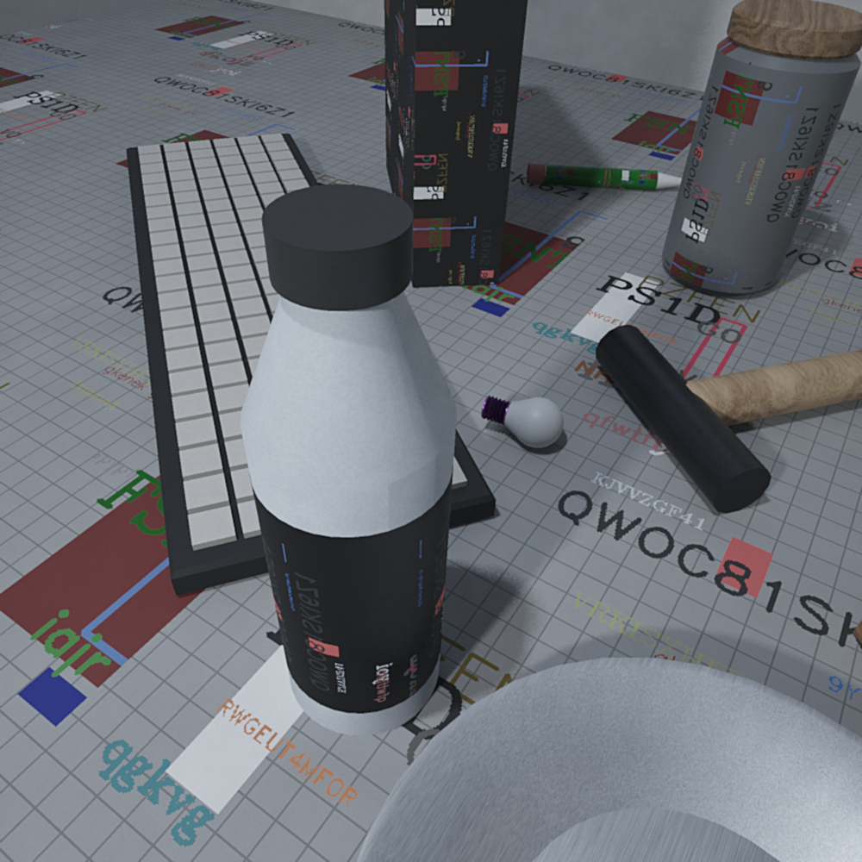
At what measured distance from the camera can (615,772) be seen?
0.728 ft

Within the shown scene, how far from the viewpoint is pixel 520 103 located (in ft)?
2.355

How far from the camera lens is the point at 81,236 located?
0.485 meters

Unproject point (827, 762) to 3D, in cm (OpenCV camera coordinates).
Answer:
(11.8, 9.9, 21.6)

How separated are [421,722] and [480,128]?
0.982 feet

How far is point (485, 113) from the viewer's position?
38.3 cm

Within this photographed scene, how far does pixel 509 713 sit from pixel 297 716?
7.1cm

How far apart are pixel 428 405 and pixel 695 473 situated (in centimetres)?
19.1

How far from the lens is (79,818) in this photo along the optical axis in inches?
8.48

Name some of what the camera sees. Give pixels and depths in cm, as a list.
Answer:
- jar [760, 141]: 38.5 cm
- hammer [725, 399]: 33.8 cm

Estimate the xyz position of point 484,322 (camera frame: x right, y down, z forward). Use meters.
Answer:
(0.031, -0.063, 0.421)

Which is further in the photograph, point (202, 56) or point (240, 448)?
point (202, 56)

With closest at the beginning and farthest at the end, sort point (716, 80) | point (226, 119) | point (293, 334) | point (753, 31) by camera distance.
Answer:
point (293, 334), point (753, 31), point (716, 80), point (226, 119)

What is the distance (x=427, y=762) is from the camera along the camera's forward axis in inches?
8.17

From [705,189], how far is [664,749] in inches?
12.50

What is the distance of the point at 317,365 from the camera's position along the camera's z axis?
0.492ft

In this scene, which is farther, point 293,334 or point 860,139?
point 860,139

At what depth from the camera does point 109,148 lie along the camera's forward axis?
600 millimetres
